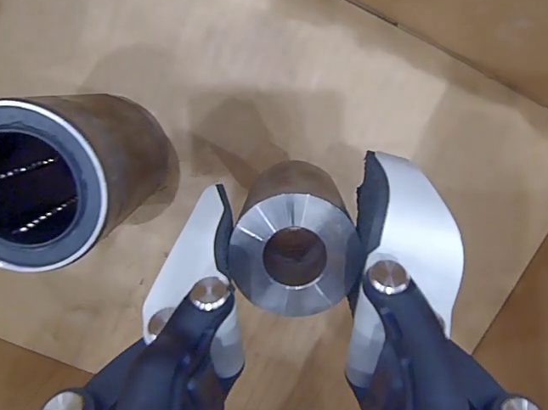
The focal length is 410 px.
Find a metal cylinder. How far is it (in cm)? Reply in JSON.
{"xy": [34, 178], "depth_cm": 13.5}
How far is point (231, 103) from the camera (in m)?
0.18
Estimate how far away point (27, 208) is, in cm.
12.8
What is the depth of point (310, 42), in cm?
17.1
